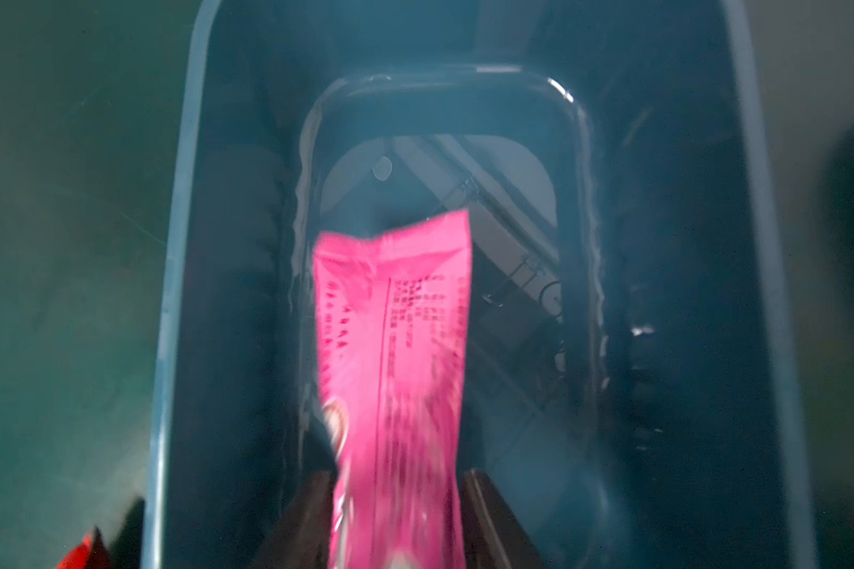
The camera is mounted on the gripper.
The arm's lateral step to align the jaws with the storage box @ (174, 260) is 6.2 centimetres to the left.
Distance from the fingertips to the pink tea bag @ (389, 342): 4.6 centimetres.
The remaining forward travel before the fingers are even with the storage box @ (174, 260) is 3.2 centimetres.
